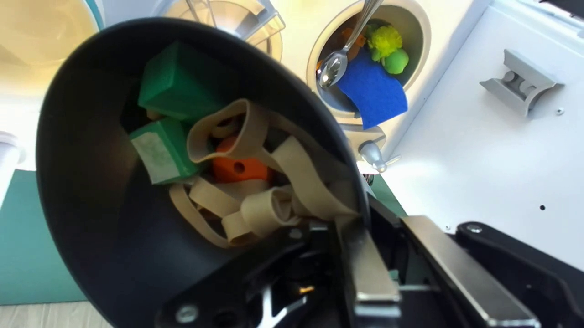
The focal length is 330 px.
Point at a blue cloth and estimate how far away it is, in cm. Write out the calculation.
Location: (372, 88)
Opposite edges: (352, 60), (389, 118)
Apparent size = √((389 − 352)² + (118 − 60)²) = 69 px
Physical size ≈ 9.2 cm
Depth = focal length × physical size ÷ apparent size = 330 × 9.2 ÷ 69 = 44.0 cm
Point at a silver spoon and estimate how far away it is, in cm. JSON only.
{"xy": [333, 67], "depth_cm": 42.2}
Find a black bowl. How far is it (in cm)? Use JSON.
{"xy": [137, 255], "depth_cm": 20.2}
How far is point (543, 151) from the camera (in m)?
0.352
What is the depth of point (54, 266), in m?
1.179
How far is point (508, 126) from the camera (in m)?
0.385
